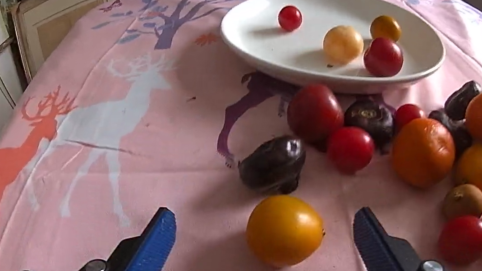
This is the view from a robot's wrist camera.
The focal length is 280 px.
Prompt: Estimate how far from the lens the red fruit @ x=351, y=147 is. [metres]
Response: 0.173m

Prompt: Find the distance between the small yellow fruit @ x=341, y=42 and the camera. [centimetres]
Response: 25.6cm

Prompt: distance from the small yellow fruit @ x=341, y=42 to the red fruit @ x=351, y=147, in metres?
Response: 0.134m

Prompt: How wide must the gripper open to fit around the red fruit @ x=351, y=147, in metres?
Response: 0.031m

